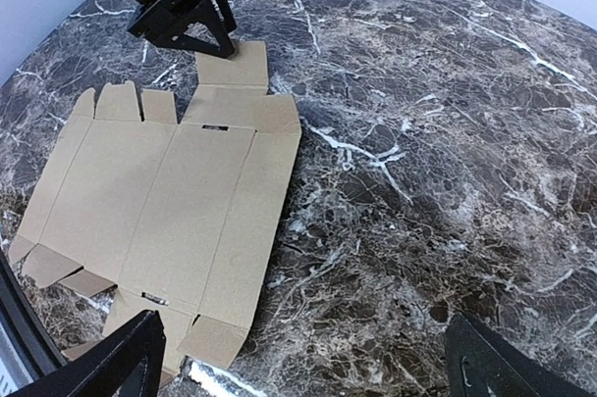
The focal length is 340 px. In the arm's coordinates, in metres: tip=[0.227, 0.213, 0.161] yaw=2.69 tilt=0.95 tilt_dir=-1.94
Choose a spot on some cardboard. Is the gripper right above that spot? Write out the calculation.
Cardboard: at (151, 206)
Spot straight below the gripper: (331, 335)
Gap right in the image ≈ -0.168 m
Gap up in the image ≈ 0.110 m
Image right, in the arm's axes = (cos(yaw), sin(yaw)) = (cos(2.69), sin(2.69)) = (-0.900, 0.436)
Image up, in the arm's axes = (-sin(yaw), cos(yaw)) = (-0.436, -0.900)
Move = gap right × image right + gap up × image up = -0.168 × (-0.900, 0.436) + 0.110 × (-0.436, -0.900) = (0.103, -0.172) m
Goal = tip + move = (0.227, 0.213) + (0.103, -0.172) = (0.330, 0.041) m
Length of the move = √(0.103² + (-0.172)²) = 0.200 m
Lined up (within 0.02 m)? 0.200 ≥ 0.02, so no
